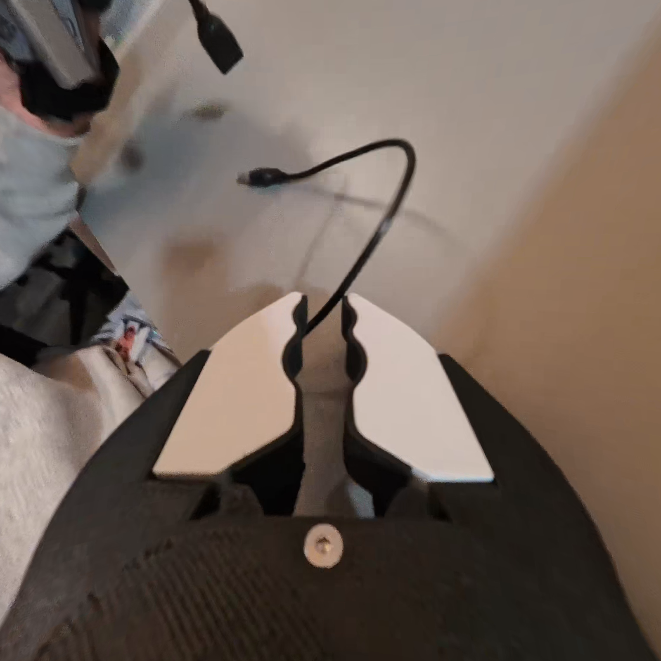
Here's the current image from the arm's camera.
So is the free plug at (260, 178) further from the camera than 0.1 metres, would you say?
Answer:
Yes
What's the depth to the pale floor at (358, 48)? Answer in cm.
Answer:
21.3 centimetres
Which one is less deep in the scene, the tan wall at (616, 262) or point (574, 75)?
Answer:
The tan wall at (616, 262)
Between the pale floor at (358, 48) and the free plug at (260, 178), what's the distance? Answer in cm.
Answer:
10.9 centimetres
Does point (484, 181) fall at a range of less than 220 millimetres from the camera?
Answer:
Yes
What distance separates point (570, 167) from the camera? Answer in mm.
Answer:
141 millimetres
